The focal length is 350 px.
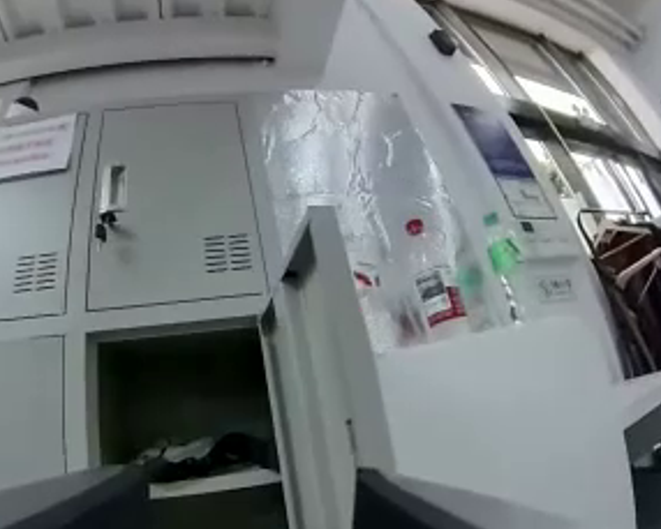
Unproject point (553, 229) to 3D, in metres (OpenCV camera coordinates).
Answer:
(1.025, -0.169, 1.537)

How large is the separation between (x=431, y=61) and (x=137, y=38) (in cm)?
155.2

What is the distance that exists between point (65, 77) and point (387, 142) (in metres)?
1.415

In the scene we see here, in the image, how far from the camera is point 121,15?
3.988ft

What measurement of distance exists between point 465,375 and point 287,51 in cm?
148.5

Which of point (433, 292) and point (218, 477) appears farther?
point (433, 292)

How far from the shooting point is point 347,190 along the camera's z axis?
2.362 feet

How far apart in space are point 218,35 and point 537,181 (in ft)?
5.304

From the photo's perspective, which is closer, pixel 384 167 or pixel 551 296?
pixel 384 167

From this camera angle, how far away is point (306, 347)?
0.327 m

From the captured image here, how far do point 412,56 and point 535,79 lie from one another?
222.5 centimetres

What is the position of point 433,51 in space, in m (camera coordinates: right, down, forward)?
(0.653, -1.269, 1.976)

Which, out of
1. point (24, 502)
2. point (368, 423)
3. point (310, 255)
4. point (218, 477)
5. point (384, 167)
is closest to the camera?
point (24, 502)

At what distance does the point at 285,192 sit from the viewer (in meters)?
0.667

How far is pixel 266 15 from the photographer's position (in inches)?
57.61

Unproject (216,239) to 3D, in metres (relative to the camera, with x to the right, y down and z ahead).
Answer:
(-0.172, -0.041, 0.509)

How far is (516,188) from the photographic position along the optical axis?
156.5 centimetres

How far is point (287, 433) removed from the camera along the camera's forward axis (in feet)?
1.322

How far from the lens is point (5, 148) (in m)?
0.463

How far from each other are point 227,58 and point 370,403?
167.8cm

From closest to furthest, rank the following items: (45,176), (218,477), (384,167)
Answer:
(218,477), (45,176), (384,167)

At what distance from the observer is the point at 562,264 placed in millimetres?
1491

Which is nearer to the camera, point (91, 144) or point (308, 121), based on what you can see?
point (91, 144)
